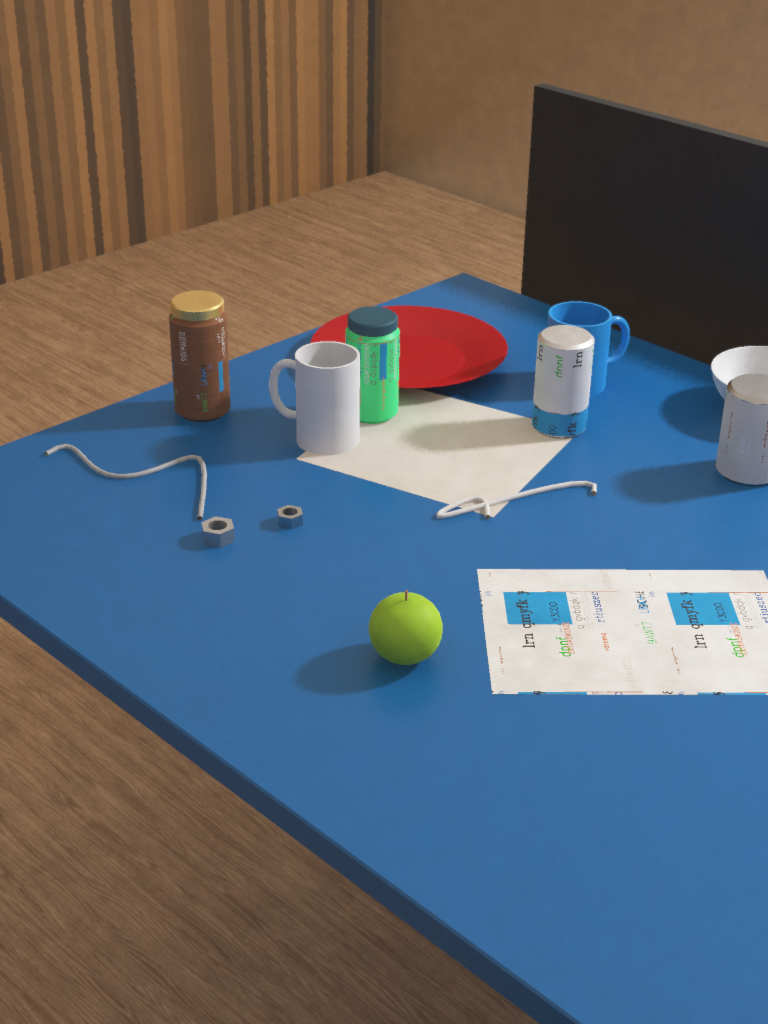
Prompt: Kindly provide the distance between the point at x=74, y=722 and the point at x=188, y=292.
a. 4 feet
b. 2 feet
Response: a

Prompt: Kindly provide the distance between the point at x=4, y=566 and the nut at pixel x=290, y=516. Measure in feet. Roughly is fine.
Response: 1 foot

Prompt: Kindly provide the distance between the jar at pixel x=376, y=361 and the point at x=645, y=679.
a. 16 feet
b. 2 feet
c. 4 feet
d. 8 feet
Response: b

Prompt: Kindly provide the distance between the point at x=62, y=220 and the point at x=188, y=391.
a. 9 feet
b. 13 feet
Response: a

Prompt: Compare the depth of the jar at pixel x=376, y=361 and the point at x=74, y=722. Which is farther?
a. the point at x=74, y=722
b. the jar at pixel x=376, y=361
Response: a

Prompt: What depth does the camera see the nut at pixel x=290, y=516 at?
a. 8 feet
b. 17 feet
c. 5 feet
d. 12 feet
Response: c

